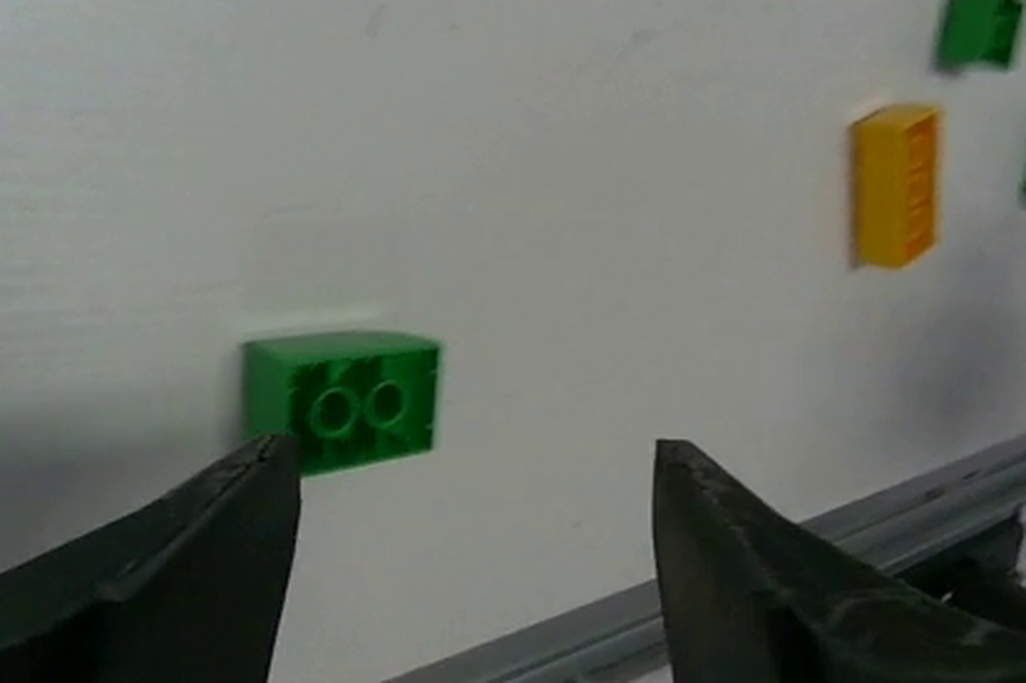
A list of the two items meant to run from right to left was accidentally written left to right. Which item heads that mistaken list, the green lego at pixel 351,391 or the small green brick at pixel 980,31?
=> the green lego
After mirroring the image left-to-right, which would appear higher, the small green brick at pixel 980,31 or the green lego at pixel 351,391?
=> the small green brick
If the image is covered over from the bottom upward, is the green lego at pixel 351,391 hidden before the small green brick at pixel 980,31?
=> yes
If the camera faces along -z, as in OpenGL, which would have the larger z coordinate, the small green brick at pixel 980,31 or the green lego at pixel 351,391?
=> the green lego
From the camera's view, would pushing the green lego at pixel 351,391 on its right side make it slide toward the small green brick at pixel 980,31?
=> no
